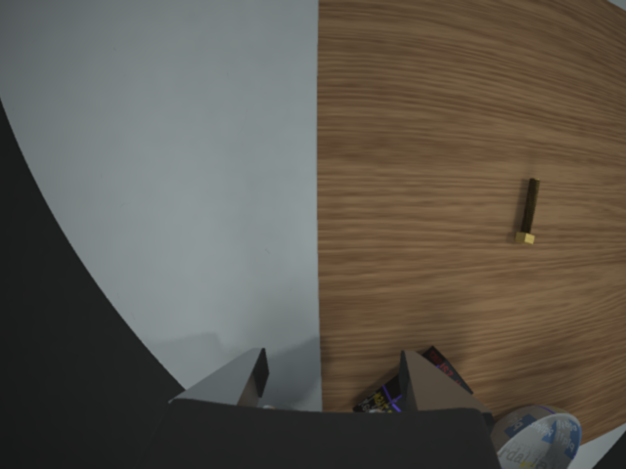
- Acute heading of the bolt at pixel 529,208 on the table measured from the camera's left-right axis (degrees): 77
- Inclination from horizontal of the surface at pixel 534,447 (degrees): 0
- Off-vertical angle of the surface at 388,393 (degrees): 0
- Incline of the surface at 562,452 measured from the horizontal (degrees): 79
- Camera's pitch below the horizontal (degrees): 87
